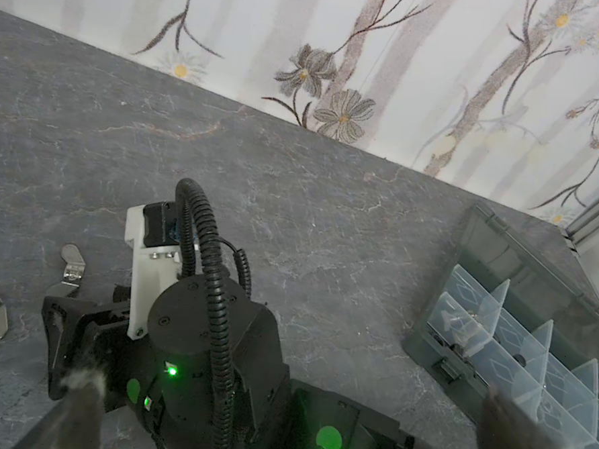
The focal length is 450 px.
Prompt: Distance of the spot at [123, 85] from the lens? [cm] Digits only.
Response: 61.0

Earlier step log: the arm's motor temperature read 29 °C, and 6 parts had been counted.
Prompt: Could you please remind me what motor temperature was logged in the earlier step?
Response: 29 °C

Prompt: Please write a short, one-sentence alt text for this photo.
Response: A black robot arm with a glowing green light rests on a dark grey marbled surface near an open compartment box.

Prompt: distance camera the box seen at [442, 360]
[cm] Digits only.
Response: 54.6

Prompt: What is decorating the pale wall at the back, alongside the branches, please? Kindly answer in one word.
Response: Flowers

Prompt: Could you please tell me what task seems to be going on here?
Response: Sorting small parts, possibly

